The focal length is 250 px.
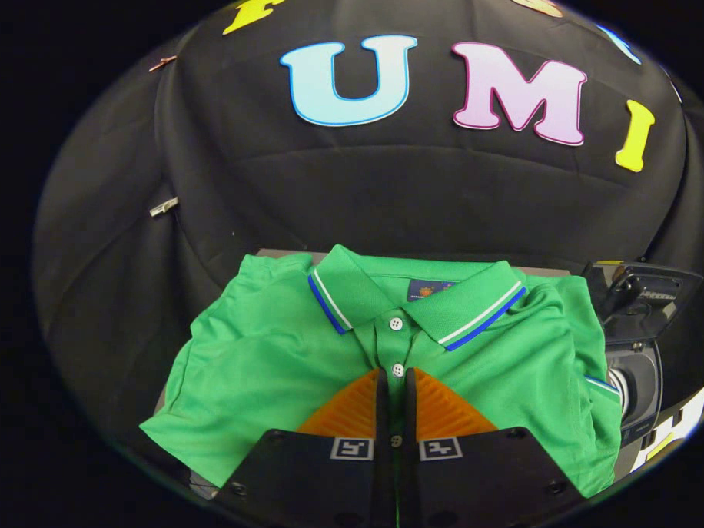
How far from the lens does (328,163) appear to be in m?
0.610

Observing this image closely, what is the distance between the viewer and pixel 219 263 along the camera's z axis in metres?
0.933

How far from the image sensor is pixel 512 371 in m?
0.123

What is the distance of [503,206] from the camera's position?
0.580 metres

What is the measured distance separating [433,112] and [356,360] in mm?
590

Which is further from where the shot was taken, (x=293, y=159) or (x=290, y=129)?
(x=293, y=159)

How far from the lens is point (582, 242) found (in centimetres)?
55.9

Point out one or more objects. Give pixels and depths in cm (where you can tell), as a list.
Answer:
- polo shirt [271, 369]: 16.5 cm
- table [287, 254]
- washing machine [637, 346]

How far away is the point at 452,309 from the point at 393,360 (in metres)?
0.062

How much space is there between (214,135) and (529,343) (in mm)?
880

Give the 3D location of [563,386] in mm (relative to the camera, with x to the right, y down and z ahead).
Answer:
(132, 92, 100)

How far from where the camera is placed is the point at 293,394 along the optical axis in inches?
5.75

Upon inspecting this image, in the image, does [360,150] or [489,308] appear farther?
[360,150]

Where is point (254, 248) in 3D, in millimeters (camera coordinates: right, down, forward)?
(-373, -67, 902)

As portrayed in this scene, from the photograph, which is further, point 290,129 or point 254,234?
point 254,234

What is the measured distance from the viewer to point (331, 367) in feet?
0.539

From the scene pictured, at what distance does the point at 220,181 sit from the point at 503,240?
3.029ft

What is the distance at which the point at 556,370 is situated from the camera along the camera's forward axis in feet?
0.363
